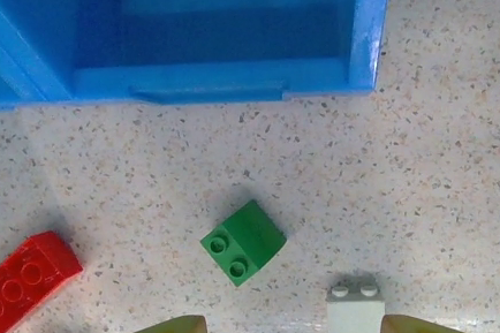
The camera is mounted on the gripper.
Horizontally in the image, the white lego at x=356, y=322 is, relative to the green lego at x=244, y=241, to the right.
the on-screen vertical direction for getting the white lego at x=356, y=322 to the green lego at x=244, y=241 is up
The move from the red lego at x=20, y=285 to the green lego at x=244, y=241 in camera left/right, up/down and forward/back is 13.0 cm to the right, 2.8 cm up and 1.7 cm back.
